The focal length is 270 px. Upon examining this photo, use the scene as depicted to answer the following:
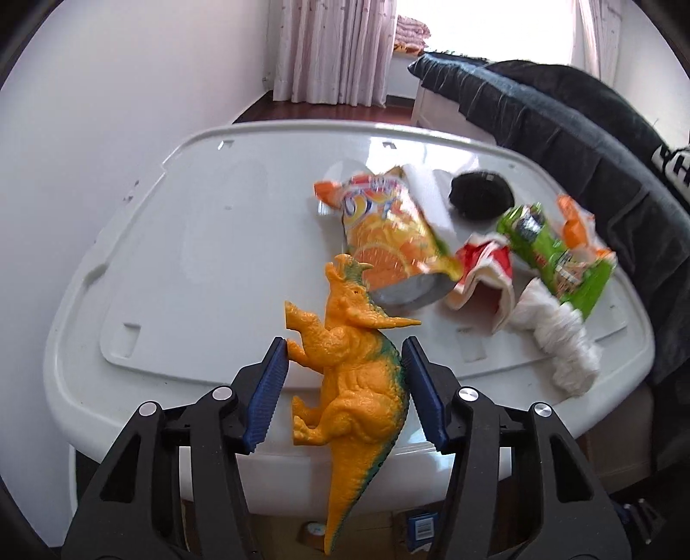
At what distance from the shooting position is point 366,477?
0.074 m

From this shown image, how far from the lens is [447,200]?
257 mm

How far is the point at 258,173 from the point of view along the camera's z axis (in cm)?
25.7

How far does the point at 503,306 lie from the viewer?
142mm

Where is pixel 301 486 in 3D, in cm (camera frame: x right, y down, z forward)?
(-2.1, 9.3, 9.2)

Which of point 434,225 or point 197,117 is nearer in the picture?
point 434,225

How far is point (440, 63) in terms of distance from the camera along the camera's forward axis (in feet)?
2.495

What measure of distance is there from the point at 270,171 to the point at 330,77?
66.34 inches

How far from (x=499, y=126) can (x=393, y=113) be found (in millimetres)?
1331

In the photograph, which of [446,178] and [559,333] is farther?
[446,178]

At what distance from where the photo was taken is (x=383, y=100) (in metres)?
1.586

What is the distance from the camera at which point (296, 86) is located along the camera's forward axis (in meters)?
1.433

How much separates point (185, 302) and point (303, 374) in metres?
0.094

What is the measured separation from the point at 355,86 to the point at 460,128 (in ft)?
3.586

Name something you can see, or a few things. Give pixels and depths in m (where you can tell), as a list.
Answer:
- orange toy dinosaur [349,370]: 0.092 m
- white counter [194,241]: 0.188 m
- green bag [552,258]: 0.154 m
- dark blanket [582,150]
- orange snack bag [388,232]: 0.149 m

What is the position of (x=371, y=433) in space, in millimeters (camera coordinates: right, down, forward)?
(8, 51, 78)

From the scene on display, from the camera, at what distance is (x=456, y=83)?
0.658m

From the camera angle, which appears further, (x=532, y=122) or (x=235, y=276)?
(x=532, y=122)
